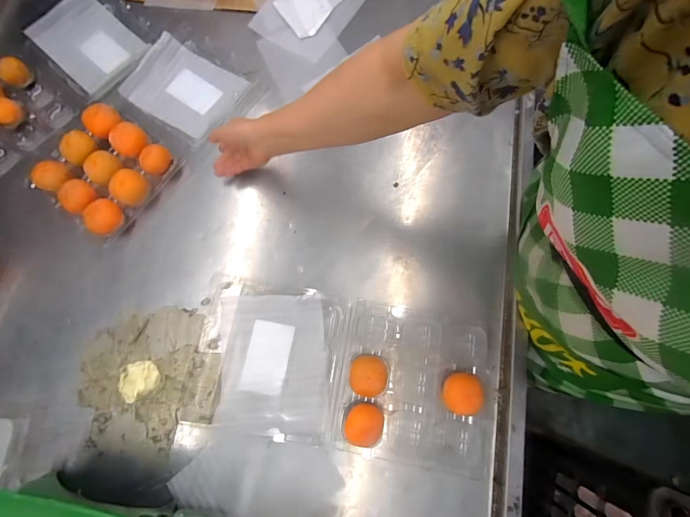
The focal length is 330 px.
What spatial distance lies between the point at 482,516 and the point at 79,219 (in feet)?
2.485

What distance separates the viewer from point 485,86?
0.857 feet

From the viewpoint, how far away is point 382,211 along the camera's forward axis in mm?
549

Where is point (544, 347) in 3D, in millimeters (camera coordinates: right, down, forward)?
(279, 125, 455)

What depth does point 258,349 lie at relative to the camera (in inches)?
19.06

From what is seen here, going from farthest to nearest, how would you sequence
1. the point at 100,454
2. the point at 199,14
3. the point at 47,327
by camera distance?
1. the point at 199,14
2. the point at 47,327
3. the point at 100,454

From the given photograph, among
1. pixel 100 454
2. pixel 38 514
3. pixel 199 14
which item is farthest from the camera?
pixel 199 14

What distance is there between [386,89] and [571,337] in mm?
342

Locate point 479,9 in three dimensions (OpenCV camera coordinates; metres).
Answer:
(0.089, -0.164, 0.214)

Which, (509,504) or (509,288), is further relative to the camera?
(509,288)

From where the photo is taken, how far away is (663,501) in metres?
0.391

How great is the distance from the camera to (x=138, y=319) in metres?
0.526

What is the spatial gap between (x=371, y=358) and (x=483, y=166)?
0.372 meters

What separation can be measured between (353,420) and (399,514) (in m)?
0.141

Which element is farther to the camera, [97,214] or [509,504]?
[97,214]

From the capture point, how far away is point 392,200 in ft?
1.806

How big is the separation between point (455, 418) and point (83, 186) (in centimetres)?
67.7

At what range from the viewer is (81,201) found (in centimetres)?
53.1

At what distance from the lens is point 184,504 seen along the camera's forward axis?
0.446 meters

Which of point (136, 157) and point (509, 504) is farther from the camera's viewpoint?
point (136, 157)

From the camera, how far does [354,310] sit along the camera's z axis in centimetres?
49.5

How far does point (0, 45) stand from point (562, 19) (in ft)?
3.190

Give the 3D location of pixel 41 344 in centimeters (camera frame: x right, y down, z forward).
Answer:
(-48.7, 13.9, 52.4)
